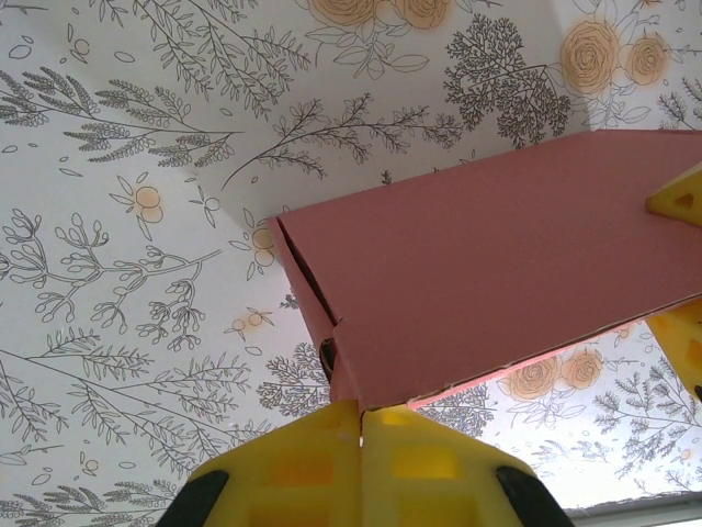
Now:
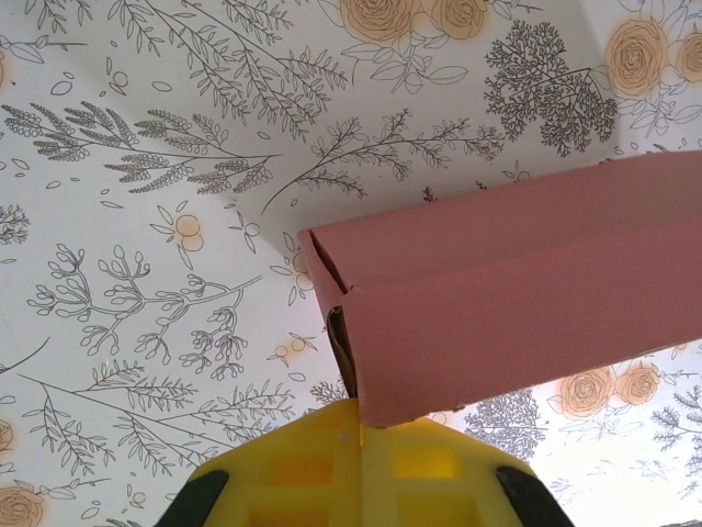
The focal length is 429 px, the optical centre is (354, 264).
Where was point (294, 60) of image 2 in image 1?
[258, 40]
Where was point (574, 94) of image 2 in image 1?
[530, 89]
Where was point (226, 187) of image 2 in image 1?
[187, 161]
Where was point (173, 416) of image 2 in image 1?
[129, 385]
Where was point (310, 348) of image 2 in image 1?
[267, 323]
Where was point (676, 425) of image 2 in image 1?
[616, 409]
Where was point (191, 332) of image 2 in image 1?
[149, 302]
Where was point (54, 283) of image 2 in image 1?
[9, 248]
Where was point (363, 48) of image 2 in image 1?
[327, 32]
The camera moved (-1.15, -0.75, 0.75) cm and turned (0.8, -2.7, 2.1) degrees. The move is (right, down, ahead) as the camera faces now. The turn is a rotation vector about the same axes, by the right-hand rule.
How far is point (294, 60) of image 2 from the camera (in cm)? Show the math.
Same point in image 1: (258, 40)
Lens distortion: small
Without the rotation = (258, 40) rotated by (-0.8, 2.7, -2.1) degrees = (272, 53)
Shift in x = 272 − 294 = -22 px
Pixels from centre = 272 − 354 = -82 px
Depth = (focal length × move right − pixels from centre × move ahead) / shift = (429 × (-1.15) − (-82) × 0.75) / (-22) = (-493.35 − (-61.5)) / (-22) = -431.85 / (-22) = 19.6 cm
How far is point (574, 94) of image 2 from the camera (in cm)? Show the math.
Same point in image 1: (530, 89)
Lens distortion: small
Without the rotation = (530, 89) rotated by (-0.8, 2.7, -2.1) degrees = (546, 86)
Shift in x = 546 − 574 = -28 px
Pixels from centre = 546 − 354 = 192 px
Depth = (focal length × move right − pixels from centre × move ahead) / shift = (429 × (-1.15) − 192 × 0.75) / (-28) = (-493.35 − 144) / (-28) = -637.35 / (-28) = 22.8 cm
